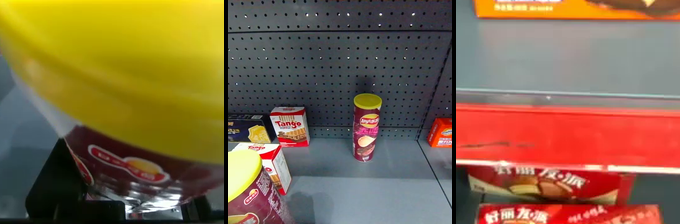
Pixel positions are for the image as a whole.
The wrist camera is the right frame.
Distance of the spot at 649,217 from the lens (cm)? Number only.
60.0
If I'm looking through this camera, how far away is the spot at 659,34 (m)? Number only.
0.277
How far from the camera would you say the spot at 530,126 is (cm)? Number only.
23.6
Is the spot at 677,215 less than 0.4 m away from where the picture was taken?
No.
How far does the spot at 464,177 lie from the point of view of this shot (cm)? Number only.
67.0
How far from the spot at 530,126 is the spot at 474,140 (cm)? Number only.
3.9
